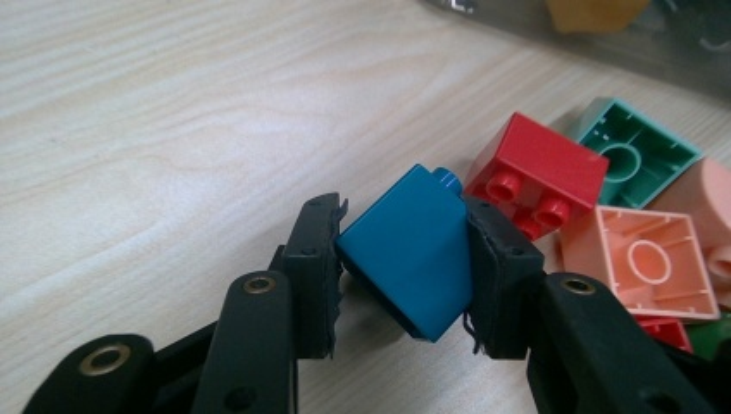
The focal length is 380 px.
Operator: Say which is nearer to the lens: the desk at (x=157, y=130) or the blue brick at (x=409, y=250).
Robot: the blue brick
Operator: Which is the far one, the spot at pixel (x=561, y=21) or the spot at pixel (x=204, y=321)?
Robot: the spot at pixel (x=561, y=21)
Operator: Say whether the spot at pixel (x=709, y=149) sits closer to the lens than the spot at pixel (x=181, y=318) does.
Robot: no
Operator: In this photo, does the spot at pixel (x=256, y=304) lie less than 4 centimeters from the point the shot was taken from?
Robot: no
